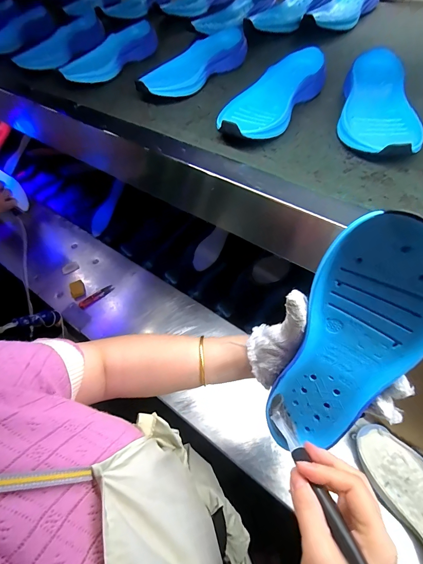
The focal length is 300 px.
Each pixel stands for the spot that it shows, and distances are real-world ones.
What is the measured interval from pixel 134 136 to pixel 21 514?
0.482 metres

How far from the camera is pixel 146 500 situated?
8.93 inches

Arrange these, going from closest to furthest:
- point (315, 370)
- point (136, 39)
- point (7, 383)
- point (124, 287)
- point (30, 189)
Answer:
point (7, 383) < point (315, 370) < point (136, 39) < point (124, 287) < point (30, 189)

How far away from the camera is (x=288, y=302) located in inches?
10.17

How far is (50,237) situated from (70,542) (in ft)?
3.253

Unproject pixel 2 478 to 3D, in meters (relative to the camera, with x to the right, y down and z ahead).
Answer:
(-0.122, 0.115, 0.172)

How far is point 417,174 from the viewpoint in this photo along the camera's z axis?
1.206ft

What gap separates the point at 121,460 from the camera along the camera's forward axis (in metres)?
0.228

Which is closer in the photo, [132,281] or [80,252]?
[132,281]

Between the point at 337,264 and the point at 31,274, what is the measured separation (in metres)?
0.924

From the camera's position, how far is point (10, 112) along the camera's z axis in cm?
68.4

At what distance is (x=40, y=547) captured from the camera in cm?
16.6

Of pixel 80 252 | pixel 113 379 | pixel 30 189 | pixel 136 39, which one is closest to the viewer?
pixel 113 379

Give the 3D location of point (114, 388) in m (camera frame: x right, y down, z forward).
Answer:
(-0.117, 0.128, 0.356)

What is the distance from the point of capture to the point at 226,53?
56.0 cm

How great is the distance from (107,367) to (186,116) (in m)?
0.412

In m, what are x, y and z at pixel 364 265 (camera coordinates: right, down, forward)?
(0.116, -0.013, 0.228)

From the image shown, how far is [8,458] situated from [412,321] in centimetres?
29.1

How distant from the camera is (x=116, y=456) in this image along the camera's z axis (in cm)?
22.6

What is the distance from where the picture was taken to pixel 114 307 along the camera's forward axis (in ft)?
2.621

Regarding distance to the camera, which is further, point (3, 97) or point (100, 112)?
point (3, 97)

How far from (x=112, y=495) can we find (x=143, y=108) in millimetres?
562
